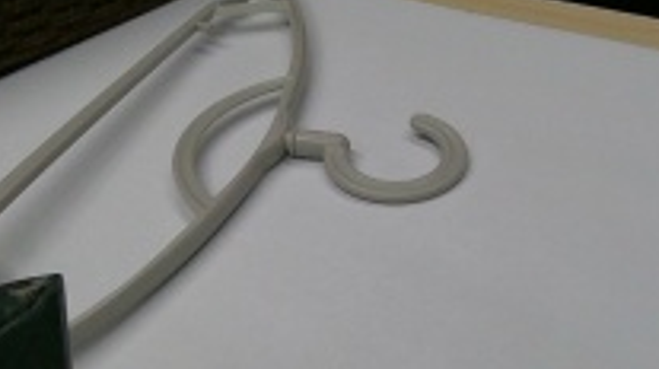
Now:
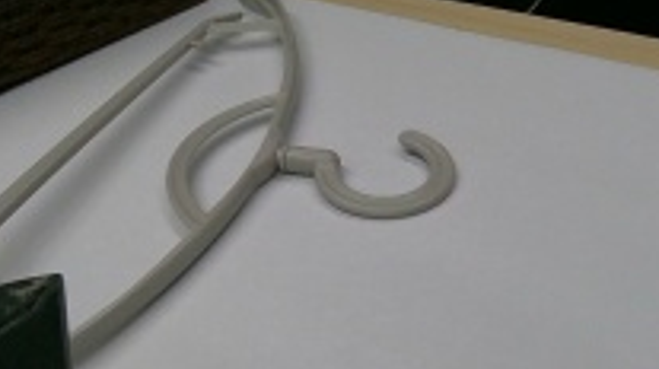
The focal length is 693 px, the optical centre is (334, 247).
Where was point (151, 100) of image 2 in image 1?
[156, 82]
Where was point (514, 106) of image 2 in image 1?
[527, 90]
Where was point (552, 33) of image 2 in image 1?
[565, 16]
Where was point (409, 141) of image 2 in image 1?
[420, 125]
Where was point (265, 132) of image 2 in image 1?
[273, 115]
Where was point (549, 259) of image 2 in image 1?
[563, 246]
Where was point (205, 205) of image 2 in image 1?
[212, 189]
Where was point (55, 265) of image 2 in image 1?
[59, 254]
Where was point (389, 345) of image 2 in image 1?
[401, 333]
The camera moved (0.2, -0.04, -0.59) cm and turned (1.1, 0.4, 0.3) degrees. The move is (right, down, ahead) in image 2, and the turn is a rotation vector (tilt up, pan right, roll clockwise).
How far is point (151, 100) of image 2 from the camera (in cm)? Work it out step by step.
Same point in image 1: (156, 82)
Lens distortion: small
Corrected for the turn = (156, 82) rotated by (-1.1, -0.4, -0.3) degrees = (151, 97)
Parallax in y = 97 − 100 = -3 px, too small to triangulate
Depth ≈ 40.8 cm
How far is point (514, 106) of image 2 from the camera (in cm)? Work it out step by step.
Same point in image 1: (527, 90)
Lens distortion: small
Corrected for the turn = (527, 90) rotated by (-1.1, -0.4, -0.3) degrees = (520, 103)
Parallax in x = 520 − 514 = 6 px, too small to triangulate
Depth ≈ 36.8 cm
